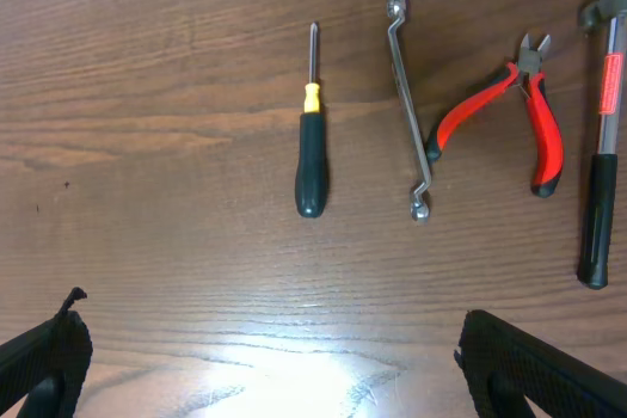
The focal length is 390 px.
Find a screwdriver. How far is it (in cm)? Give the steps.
Position in the image: (313, 157)
Opposite edges: (311, 26), (311, 217)
Apparent size = 217 - 26 = 191 px
True size: about 14.9 cm
Depth = focal length * true size / apparent size = 390 * 14.9 / 191 = 30.4 cm
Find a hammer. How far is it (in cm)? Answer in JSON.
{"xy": [615, 16], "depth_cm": 22.4}
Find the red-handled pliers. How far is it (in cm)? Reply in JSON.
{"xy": [522, 69], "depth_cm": 25.2}
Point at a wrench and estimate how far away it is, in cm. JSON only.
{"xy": [424, 184], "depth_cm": 26.7}
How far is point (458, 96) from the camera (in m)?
0.270
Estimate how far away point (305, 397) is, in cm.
28.3
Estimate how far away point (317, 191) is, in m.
0.277
